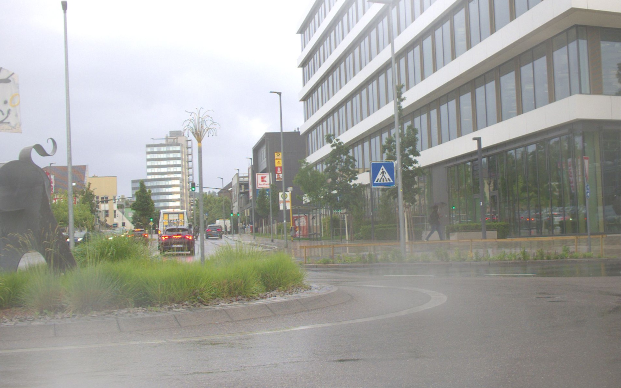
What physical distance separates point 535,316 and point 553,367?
484 cm

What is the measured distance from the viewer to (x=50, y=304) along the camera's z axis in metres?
14.5

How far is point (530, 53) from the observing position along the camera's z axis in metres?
56.2

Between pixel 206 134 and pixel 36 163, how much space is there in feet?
9.38

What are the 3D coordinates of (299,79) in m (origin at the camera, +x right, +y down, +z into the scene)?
(-0.27, -3.39, 34.23)

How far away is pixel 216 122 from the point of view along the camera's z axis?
58.6ft

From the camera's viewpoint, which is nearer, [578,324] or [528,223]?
[578,324]

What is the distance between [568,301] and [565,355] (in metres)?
6.39

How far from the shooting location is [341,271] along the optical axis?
3445 cm

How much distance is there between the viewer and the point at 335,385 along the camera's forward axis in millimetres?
9067

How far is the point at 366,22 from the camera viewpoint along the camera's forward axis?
1334 inches

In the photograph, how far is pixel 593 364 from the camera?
9.62m

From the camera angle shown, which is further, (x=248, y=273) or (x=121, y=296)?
(x=248, y=273)

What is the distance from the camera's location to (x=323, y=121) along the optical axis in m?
34.2

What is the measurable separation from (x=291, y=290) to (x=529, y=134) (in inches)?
1604

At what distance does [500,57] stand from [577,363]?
160 feet

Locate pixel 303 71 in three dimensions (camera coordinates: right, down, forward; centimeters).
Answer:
(-15, -363, 3409)

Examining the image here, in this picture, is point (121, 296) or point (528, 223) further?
point (528, 223)

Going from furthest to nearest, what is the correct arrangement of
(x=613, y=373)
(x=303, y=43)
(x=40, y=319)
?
(x=303, y=43) → (x=40, y=319) → (x=613, y=373)

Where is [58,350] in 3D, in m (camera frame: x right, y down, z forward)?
(-3.26, 2.07, 14.43)

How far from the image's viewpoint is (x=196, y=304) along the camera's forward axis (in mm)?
14969

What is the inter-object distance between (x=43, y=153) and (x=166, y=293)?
214 inches

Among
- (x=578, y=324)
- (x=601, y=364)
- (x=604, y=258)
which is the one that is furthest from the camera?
(x=604, y=258)
